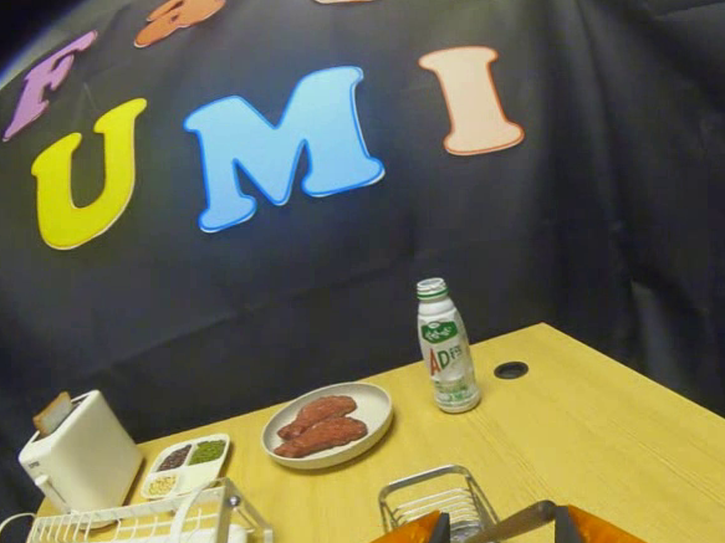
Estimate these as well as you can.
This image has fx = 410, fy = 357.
Operator: Give the depth of the surface at [420, 65] relative to the camera.
Robot: 29 in
Operator: Give the depth of the surface at [524, 57] relative to the camera.
Robot: 30 in
Operator: Give the depth of the surface at [437, 465] relative to the camera.
Robot: 16 in
Operator: Give the depth of the surface at [632, 406] relative to the camera.
Robot: 15 in
